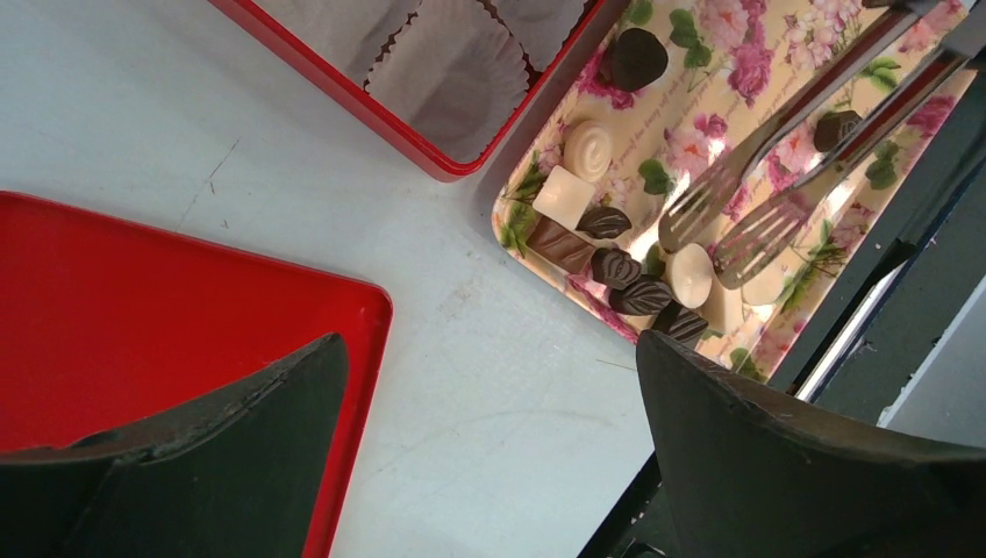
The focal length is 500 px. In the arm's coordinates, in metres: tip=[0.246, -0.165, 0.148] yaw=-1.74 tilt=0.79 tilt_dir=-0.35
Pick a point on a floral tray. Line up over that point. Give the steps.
Floral tray: pixel (748, 45)
Where the gripper would land: (446, 285)
Error right in the picture ~ 0.184 m
Error up in the picture ~ 0.144 m
Picture right, in the arm's axes = (cos(yaw), sin(yaw)) = (cos(-1.74), sin(-1.74)) = (-0.168, -0.986)
Picture up, in the arm's axes = (-sin(yaw), cos(yaw)) = (0.986, -0.168)
Move = error right * picture right + error up * picture up = 0.184 * (-0.168, -0.986) + 0.144 * (0.986, -0.168) = (0.111, -0.206) m
Goal = tip + move = (0.246, -0.165) + (0.111, -0.206) = (0.357, -0.371) m
Length of the move = sqrt(0.111**2 + (-0.206)**2) = 0.234 m
Lined up before moving (within 0.02 m)? 0.234 >= 0.02, so no
